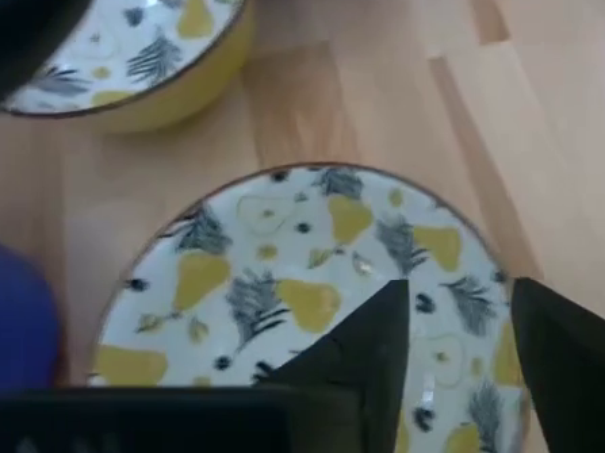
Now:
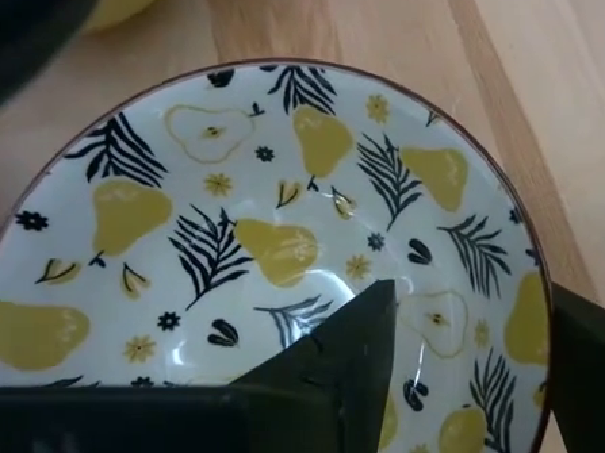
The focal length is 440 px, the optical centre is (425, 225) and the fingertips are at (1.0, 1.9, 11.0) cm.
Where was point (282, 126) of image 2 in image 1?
[319, 208]
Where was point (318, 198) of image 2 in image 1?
[342, 260]
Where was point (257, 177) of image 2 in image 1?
[296, 246]
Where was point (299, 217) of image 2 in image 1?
[326, 275]
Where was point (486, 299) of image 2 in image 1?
[477, 339]
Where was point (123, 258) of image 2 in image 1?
[193, 312]
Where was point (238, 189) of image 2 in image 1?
[281, 255]
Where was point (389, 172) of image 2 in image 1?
[401, 242]
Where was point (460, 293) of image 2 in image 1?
[458, 335]
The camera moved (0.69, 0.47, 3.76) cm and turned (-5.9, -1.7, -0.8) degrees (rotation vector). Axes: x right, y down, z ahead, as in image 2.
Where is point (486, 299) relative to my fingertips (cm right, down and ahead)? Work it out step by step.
Match in image 1: (477, 339)
Lens distortion: small
Without the rotation = (477, 339) rotated by (5.9, 1.7, 0.8) degrees = (488, 293)
Shift in y = 293 - 299 = -6 px, too small to triangulate
Depth by eye ≈ 10.7 cm
Right of the camera = (x - centre x) * depth / focal length = (486 - 425) * 10.7 / 440 = 1.5 cm
Down from the camera = (y - centre y) * depth / focal length = (299 - 225) * 10.7 / 440 = 1.8 cm
Offset = (right, down, depth) - fingertips = (1.5, 1.8, 10.7) - (1.0, 1.9, 11.0) = (0.5, -0.1, -0.3) cm
Between the fingers? yes
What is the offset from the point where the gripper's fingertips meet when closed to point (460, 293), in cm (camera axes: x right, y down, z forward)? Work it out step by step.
Match in image 1: (458, 335)
Lens distortion: small
Without the rotation = (458, 335) rotated by (5.9, 1.7, 0.8) degrees = (469, 289)
Shift in x = 469 - 460 = 9 px, too small to triangulate
Depth by eye ≈ 11.4 cm
Right of the camera = (x - centre x) * depth / focal length = (460 - 425) * 11.4 / 440 = 0.9 cm
Down from the camera = (y - centre y) * depth / focal length = (293 - 225) * 11.4 / 440 = 1.8 cm
Offset = (right, down, depth) - fingertips = (0.9, 1.8, 11.4) - (1.0, 1.9, 11.0) = (-0.1, -0.1, 0.4) cm
Between the fingers? yes
